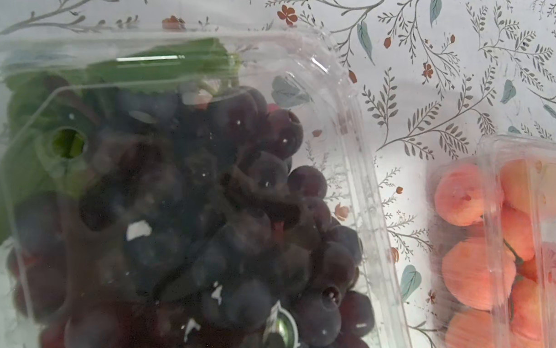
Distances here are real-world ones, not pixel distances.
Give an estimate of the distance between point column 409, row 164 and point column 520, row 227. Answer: 8 cm
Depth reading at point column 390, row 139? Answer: 24 cm
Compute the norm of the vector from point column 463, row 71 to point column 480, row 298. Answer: 19 cm
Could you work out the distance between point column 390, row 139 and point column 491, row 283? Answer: 11 cm
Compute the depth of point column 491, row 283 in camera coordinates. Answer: 21 cm
